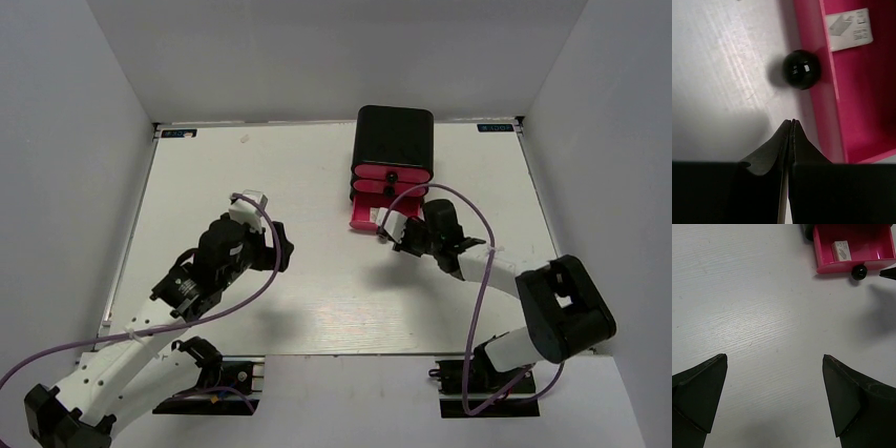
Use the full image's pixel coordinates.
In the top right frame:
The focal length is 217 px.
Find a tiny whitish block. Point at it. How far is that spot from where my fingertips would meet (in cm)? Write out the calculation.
Where the fingertips would meet: at (791, 125), depth ≈ 14.9 cm
Tiny whitish block: at (849, 30), depth ≈ 17.8 cm
Ahead = object depth − fingertip depth = 17.8 − 14.9 = 2.9 cm
Right of the fingertips ≈ 4.7 cm
Down from the fingertips ≈ -7.5 cm
Straight-line distance = √(ahead² + right² + down²) = √(2.9² + 4.7² + (-7.5)²) = 9.3 cm
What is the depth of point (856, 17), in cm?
17.9
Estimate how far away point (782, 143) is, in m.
0.100
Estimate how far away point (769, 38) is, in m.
0.177
